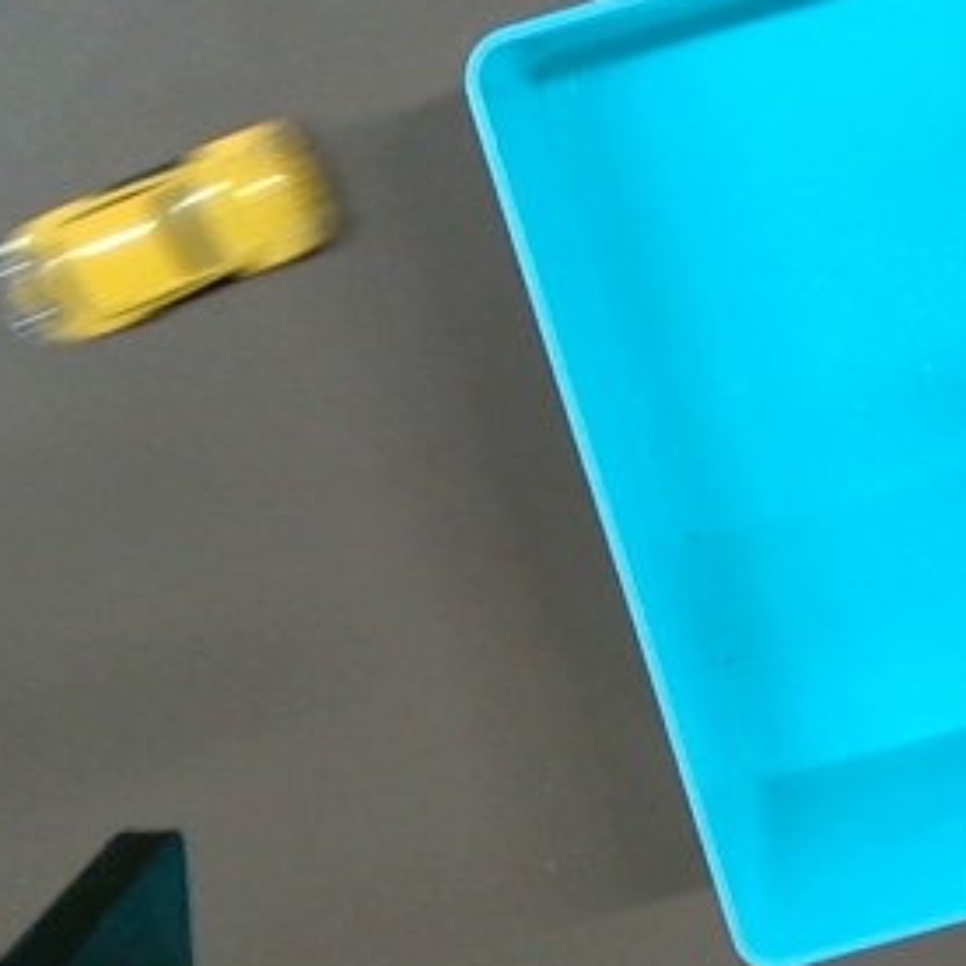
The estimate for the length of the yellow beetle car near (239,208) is one hundred twenty-four millimetres.
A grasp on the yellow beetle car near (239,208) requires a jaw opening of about forty-four millimetres.
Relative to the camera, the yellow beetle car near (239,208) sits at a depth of four hundred sixty millimetres.
